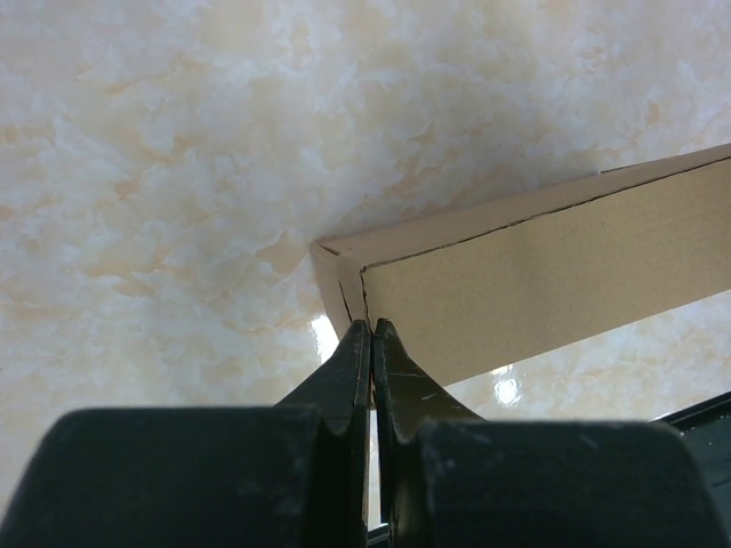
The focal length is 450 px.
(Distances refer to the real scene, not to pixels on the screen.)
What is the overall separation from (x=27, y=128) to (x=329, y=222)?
0.735ft

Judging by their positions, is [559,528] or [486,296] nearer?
[559,528]

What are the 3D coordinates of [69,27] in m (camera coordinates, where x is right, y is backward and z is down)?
(-0.216, -0.315, -0.176)

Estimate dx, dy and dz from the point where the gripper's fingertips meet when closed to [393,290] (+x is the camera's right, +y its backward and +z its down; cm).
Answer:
(0.7, -2.1, -1.3)

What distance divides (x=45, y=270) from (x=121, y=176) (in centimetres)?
8.7

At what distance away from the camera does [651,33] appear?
0.394m

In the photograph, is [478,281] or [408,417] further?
[478,281]

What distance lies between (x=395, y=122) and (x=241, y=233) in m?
0.151

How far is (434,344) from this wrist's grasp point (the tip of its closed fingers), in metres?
0.040

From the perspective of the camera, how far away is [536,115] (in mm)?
379

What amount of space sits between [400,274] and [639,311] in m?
0.114

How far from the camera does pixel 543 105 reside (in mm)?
380

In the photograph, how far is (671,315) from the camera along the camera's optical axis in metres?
0.413

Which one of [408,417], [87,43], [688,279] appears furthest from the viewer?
[87,43]

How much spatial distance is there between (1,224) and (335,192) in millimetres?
240

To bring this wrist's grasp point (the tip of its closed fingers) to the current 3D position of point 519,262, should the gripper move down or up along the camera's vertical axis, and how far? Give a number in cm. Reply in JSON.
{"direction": "up", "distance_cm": 2.4}

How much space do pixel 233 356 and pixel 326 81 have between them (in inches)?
8.93

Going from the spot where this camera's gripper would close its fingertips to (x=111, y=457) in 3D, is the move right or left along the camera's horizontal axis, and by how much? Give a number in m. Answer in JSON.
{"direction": "left", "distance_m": 0.020}

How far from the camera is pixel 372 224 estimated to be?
36.0cm

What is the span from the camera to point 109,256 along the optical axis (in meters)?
0.328

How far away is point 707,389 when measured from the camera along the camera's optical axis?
0.425 metres

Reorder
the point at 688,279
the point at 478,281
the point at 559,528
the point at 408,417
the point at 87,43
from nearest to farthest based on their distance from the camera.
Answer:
the point at 559,528
the point at 408,417
the point at 478,281
the point at 688,279
the point at 87,43

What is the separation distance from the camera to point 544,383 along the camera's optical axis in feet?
1.294

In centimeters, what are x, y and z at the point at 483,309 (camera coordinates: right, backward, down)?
(4.6, -18.2, 1.4)

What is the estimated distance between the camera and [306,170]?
34.9 cm

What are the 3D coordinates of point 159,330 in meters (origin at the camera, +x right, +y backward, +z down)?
(-0.161, -0.336, 0.042)

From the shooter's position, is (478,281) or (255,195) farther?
(255,195)
